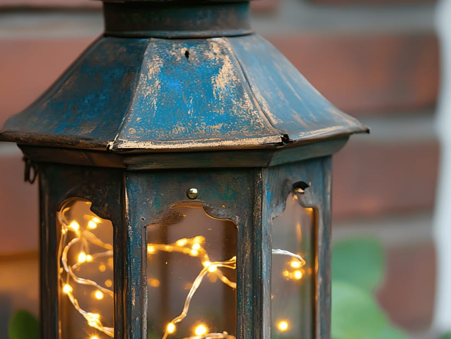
- How much distance lies between the lantern glass panel @ 191,303 and the rusted metal lantern @ 184,191, point to point? (Unit: cm)
- 10 centimeters.
- Work out how far the lantern roof is from the camera's viewpoint. (Unit: cm)
- 89 centimeters.
